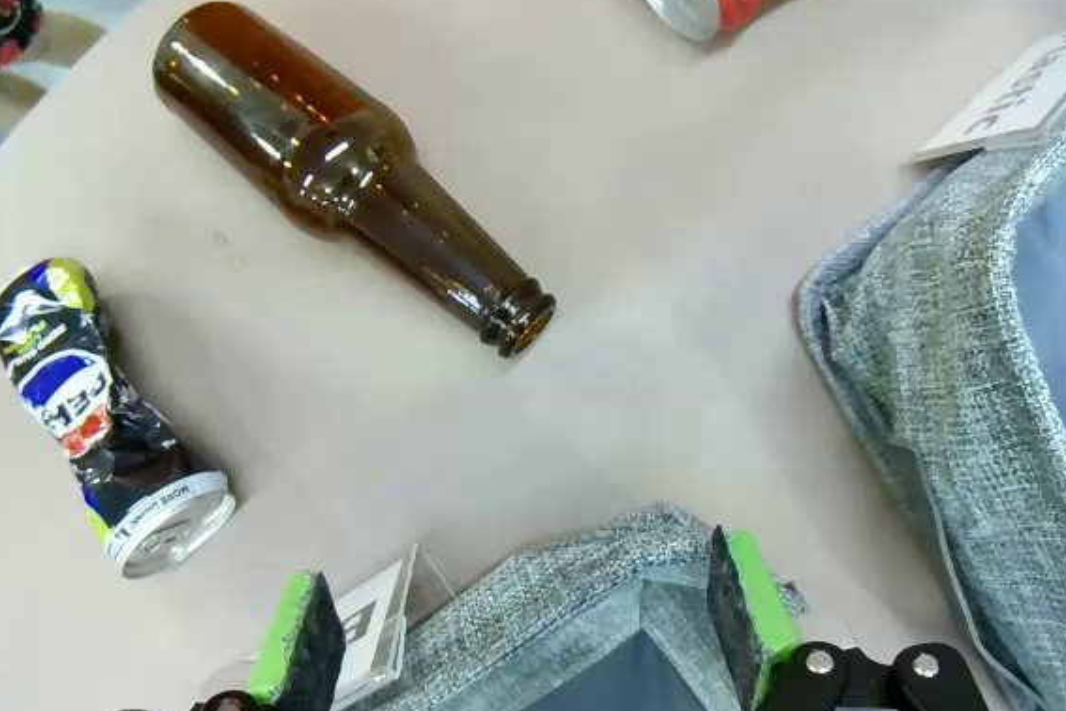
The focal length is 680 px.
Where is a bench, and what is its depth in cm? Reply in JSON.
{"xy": [677, 266], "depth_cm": 24.2}
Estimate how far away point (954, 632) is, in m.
0.209
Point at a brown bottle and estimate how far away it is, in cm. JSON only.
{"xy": [352, 172], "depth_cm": 21.7}
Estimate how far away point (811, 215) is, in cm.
23.6
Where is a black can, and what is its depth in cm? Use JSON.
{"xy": [102, 422], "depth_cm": 22.3}
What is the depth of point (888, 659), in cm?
21.3
